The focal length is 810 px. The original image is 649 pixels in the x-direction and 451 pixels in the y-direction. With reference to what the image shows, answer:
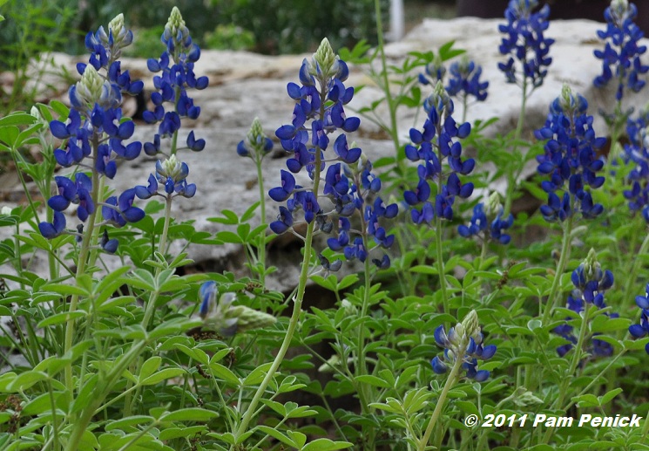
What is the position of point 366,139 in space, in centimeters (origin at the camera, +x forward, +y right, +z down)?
(379, 20, -40)

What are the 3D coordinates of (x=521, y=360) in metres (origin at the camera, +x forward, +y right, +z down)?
(1.94, 0.47, 0.32)

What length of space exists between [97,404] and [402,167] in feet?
6.32

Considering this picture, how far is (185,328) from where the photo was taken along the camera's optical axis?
1224mm

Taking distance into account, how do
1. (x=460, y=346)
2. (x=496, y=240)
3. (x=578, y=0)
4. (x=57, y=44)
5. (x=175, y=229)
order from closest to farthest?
1. (x=460, y=346)
2. (x=175, y=229)
3. (x=496, y=240)
4. (x=57, y=44)
5. (x=578, y=0)

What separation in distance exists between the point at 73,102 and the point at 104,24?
22.4 ft

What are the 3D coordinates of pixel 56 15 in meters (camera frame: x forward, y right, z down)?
(6.63, -2.19, -1.71)

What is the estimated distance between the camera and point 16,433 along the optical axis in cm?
140

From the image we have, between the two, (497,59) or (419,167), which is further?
(497,59)

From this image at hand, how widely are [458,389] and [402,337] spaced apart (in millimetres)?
389

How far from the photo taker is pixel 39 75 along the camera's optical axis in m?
3.67

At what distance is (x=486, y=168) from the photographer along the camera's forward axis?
12.2ft

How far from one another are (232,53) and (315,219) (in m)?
4.33

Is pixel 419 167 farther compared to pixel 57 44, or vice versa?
pixel 57 44

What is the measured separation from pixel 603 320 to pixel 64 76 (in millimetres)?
2648

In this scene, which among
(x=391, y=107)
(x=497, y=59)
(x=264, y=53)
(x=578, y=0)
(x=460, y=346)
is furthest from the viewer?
(x=264, y=53)

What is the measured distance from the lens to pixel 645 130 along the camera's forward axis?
308 cm

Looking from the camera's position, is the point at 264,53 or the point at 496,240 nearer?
the point at 496,240

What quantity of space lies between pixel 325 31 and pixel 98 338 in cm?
832

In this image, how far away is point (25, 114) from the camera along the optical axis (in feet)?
5.64

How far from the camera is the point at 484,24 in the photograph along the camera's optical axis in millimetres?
5664

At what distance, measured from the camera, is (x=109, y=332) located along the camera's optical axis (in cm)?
123

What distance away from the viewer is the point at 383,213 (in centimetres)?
219
